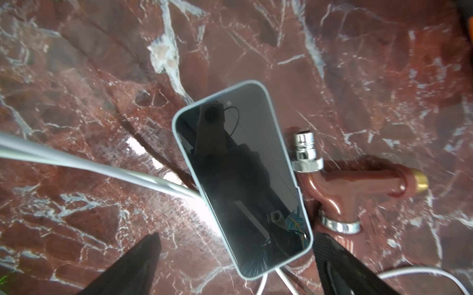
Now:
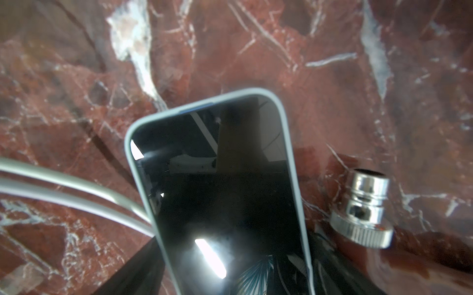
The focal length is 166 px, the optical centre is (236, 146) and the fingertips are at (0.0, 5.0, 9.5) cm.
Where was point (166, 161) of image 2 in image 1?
[199, 135]
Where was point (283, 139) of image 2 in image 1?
[269, 110]
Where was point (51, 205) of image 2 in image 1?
[105, 190]
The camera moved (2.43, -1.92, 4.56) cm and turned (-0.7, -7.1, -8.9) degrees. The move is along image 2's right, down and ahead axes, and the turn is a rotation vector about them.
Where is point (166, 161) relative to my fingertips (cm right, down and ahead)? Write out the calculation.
Same point in image 1: (199, 135)
Lens distortion: small
Corrected for the turn = (199, 135) rotated by (0.7, 7.1, 8.9) degrees = (222, 129)
Shift in x = 222 − 166 = 56 px
Pixels from centre = 222 − 236 = -14 px
Depth = (focal length × move right − pixels from centre × move ahead) ÷ shift = (166 × 2.43 − (-14) × 4.56) ÷ 56 = (403.38 − (-63.84)) ÷ 56 = 467.22 ÷ 56 = 8.3 cm
Right of the camera = (x − centre x) × depth ÷ focal length = (166 − 236) × 8.3 ÷ 166 = -3.5 cm
Down from the camera = (y − centre y) × depth ÷ focal length = (161 − 146) × 8.3 ÷ 166 = 0.8 cm
Offset = (right, down, depth) − fingertips = (-3.5, 0.8, 8.3) − (0.0, 5.0, 9.5) = (-3.5, -4.2, -1.2) cm
Between the fingers? no
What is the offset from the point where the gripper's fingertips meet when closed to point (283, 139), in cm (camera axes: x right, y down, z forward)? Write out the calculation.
Same point in image 1: (269, 110)
Lens distortion: small, but non-square pixels can throw off triangulation
Depth by eye ≈ 7.8 cm
Right of the camera = (x − centre x) × depth ÷ focal length = (283 − 236) × 7.8 ÷ 166 = 2.2 cm
Down from the camera = (y − centre y) × depth ÷ focal length = (139 − 146) × 7.8 ÷ 166 = -0.3 cm
Offset = (right, down, depth) − fingertips = (2.2, -0.3, 7.8) − (0.0, 5.0, 9.5) = (2.2, -5.3, -1.7) cm
Between the fingers? no
